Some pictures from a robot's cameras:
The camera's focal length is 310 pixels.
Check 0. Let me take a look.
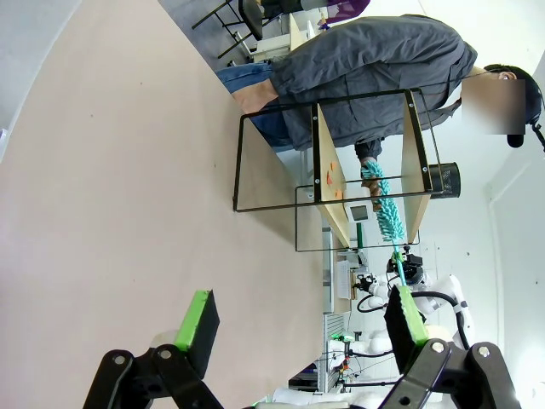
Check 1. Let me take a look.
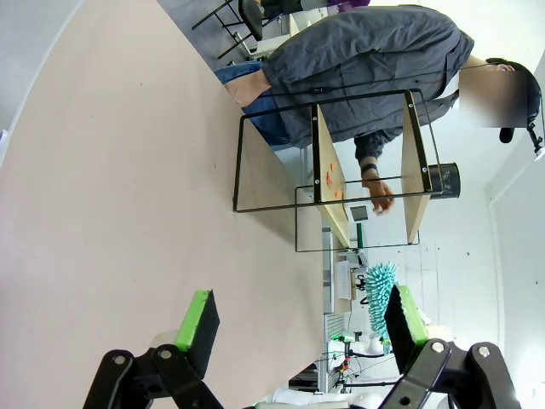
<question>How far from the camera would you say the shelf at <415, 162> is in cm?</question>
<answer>49.0 cm</answer>
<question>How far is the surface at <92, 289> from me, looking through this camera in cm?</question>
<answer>25.2 cm</answer>
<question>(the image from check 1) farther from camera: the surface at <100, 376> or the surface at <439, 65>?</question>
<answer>The surface at <439, 65></answer>
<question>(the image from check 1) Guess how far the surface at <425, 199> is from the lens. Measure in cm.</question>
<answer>50.7 cm</answer>
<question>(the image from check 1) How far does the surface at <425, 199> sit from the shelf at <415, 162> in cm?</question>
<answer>7.1 cm</answer>
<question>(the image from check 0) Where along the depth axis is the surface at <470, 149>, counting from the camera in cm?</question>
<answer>255.2 cm</answer>
